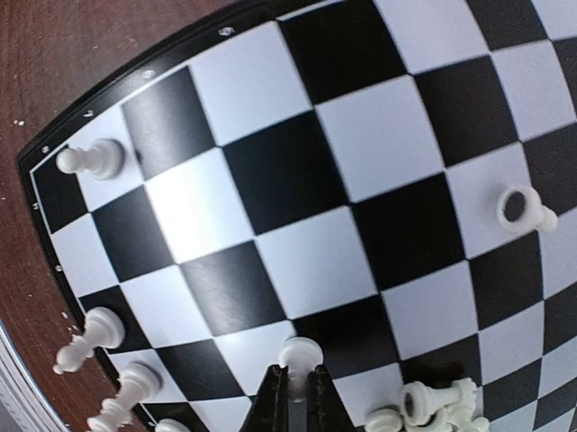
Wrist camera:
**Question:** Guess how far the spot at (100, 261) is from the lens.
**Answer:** 10.9cm

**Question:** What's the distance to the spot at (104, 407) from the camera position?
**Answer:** 9.1cm

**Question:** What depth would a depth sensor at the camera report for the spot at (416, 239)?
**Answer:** 9.2cm

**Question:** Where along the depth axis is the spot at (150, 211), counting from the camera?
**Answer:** 10.2cm

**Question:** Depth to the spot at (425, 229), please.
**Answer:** 9.1cm

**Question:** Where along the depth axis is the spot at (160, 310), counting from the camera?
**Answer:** 10.9cm

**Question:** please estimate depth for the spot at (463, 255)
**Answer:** 9.1cm

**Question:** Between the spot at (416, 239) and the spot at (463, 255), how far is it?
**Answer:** 1.8cm

